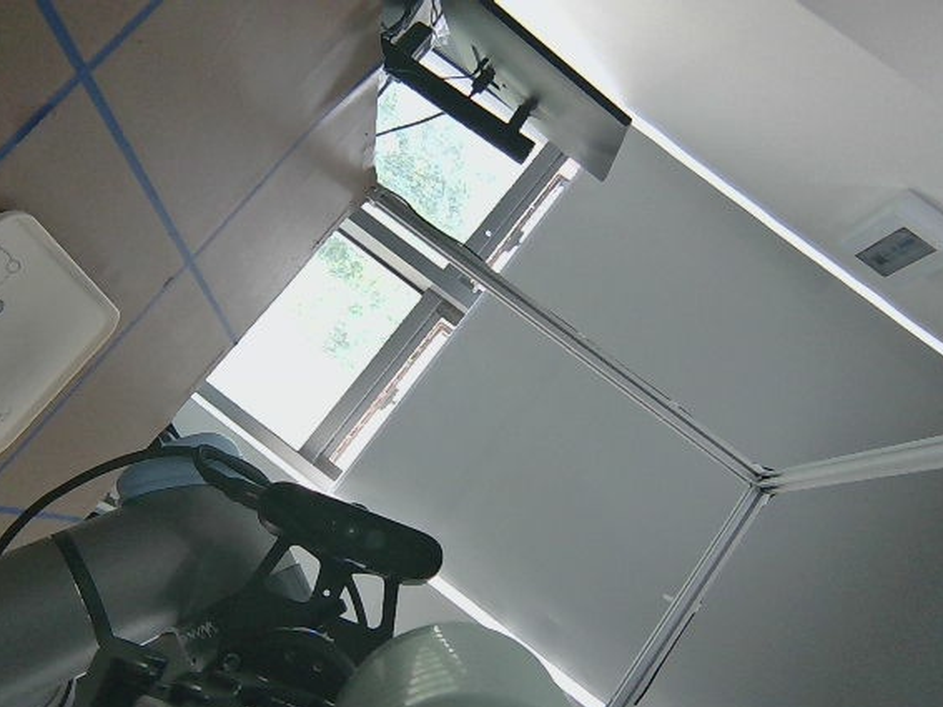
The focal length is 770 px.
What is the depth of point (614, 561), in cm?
253.4
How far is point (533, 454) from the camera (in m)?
2.60
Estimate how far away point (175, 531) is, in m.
0.43
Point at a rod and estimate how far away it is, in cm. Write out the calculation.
Position in the image: (543, 320)
Opposite edges: (371, 191), (759, 479)
Size in the image = sqrt((759 - 371)^2 + (479 - 191)^2) = 483 px
Actual size ≈ 90.6 cm
Distance = focal length * actual size / size in the image = 770 * 90.6 / 483 = 144.4 cm
